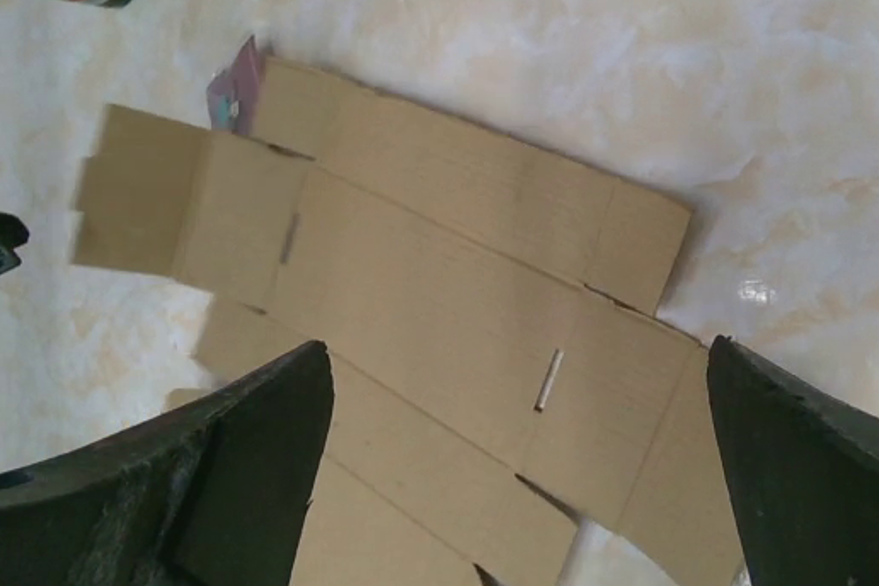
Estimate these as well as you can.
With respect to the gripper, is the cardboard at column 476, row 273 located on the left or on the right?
left

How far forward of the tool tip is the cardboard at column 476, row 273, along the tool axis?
11.8 centimeters

